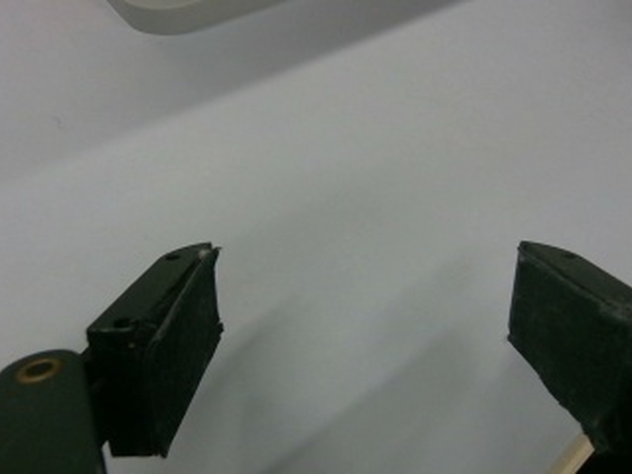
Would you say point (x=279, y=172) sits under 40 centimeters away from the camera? Yes.
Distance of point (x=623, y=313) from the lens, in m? 0.063 meters.
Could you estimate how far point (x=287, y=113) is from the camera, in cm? 16.7 centimeters.
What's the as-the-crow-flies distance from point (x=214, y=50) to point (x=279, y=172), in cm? 8.0 centimeters.
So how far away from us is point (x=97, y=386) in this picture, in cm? 6.1 centimeters.
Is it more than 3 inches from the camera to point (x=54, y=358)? No.
